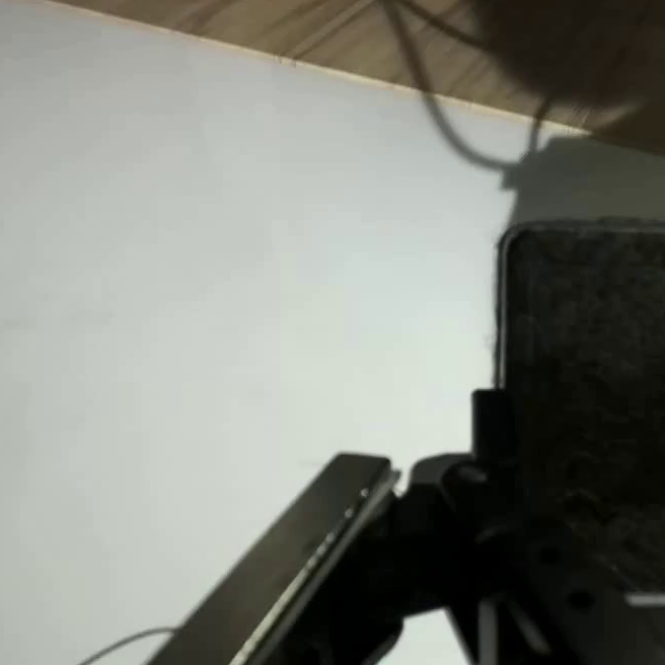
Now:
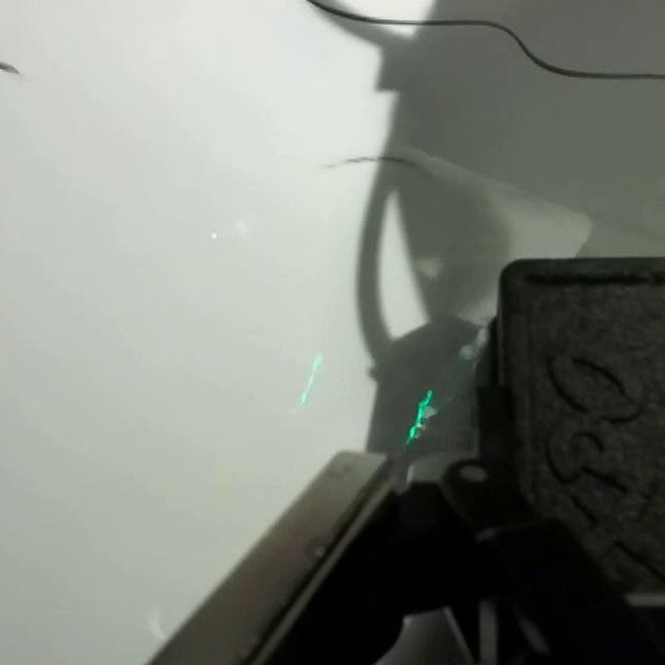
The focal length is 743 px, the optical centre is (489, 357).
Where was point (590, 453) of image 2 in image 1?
moved
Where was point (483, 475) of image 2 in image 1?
on the gripper
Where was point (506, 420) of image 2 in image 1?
on the gripper
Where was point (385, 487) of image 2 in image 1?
on the gripper
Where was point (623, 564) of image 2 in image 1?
moved
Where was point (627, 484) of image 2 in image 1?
moved
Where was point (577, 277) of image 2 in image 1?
moved
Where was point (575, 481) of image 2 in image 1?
moved
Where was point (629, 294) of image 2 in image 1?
moved
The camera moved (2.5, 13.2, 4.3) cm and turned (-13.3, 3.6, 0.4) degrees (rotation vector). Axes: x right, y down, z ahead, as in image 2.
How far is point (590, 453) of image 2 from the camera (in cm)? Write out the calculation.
Same point in image 1: it moved, so can't triangulate
Estimated depth ≈ 15.0 cm
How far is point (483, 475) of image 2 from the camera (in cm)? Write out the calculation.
Same point in image 1: it moves with the camera, so can't triangulate
Estimated depth ≈ 12.2 cm
